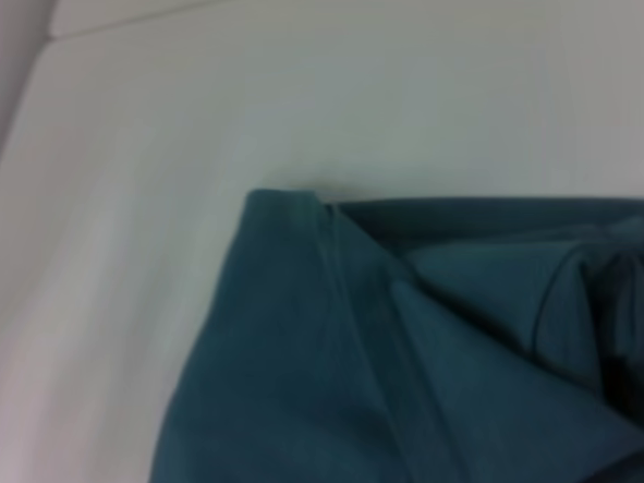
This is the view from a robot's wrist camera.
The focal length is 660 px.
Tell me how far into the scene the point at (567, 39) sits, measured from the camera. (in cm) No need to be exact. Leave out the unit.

32

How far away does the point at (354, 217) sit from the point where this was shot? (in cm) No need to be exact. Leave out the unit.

35

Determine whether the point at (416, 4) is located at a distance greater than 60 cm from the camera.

no

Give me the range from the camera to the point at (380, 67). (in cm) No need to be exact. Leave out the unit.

39

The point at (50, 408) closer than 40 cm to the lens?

no

